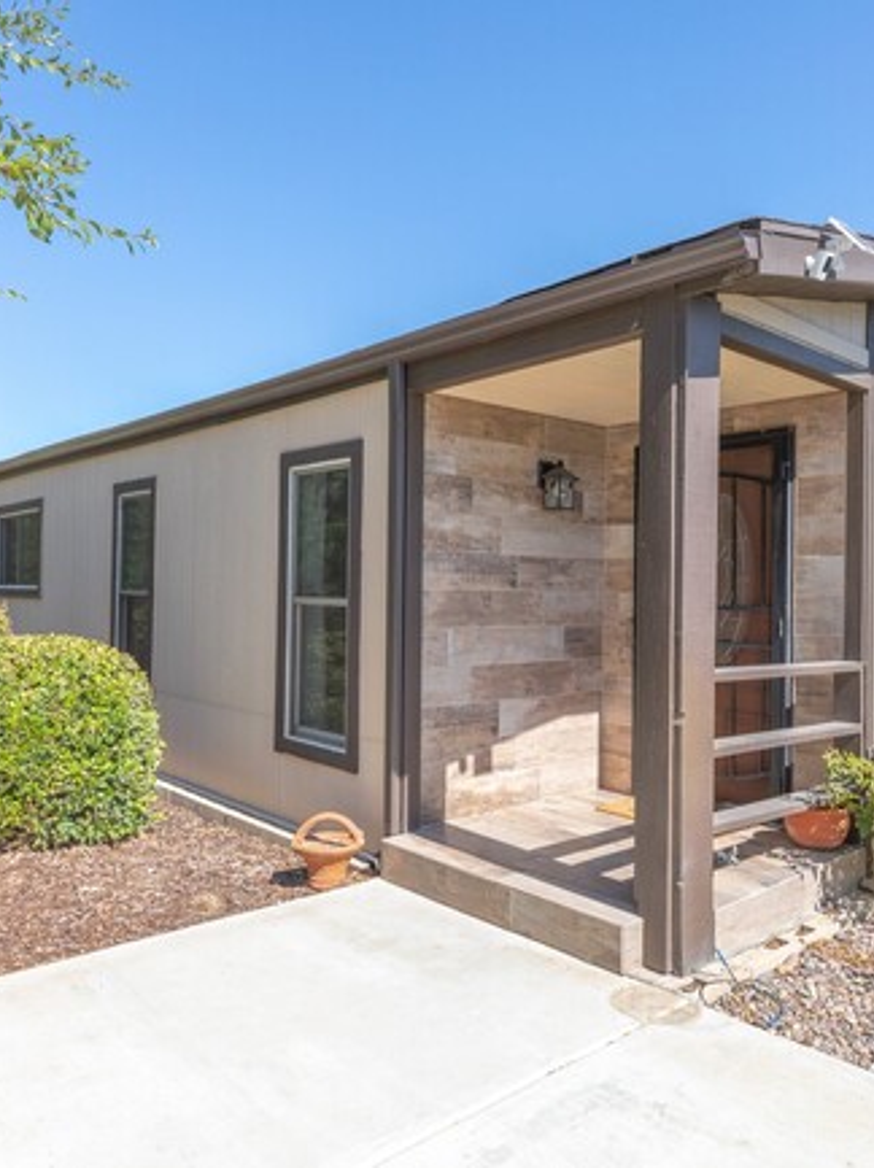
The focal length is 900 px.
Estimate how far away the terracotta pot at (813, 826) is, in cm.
476.2
